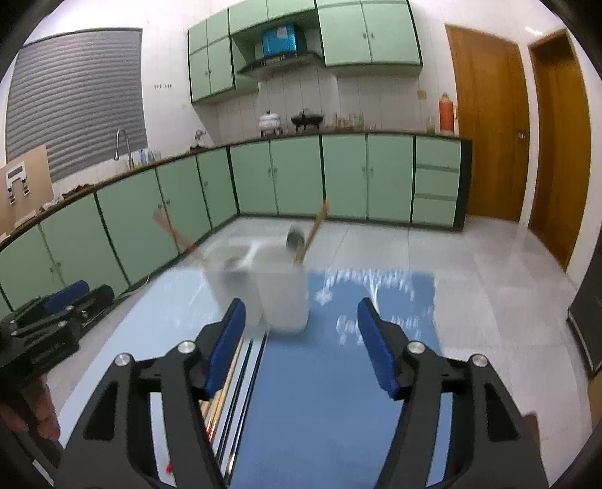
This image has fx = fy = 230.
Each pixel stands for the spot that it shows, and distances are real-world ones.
distance from the spot at pixel 306,222 to the spot at pixel 475,376?
Answer: around 203.1 cm
How much more distant than the spot at pixel 336,55 is the spot at pixel 306,222?
Answer: around 70.7 cm
Compute the depth of the spot at pixel 475,376 in camera coordinates.
Answer: around 5.1 cm
Tell me how far it is between the spot at pixel 263,274 and the spot at pixel 403,216.
Answer: around 171.8 cm
Depth comparison between the spot at pixel 111,242 and the spot at pixel 403,216: which is farther?
Answer: the spot at pixel 403,216
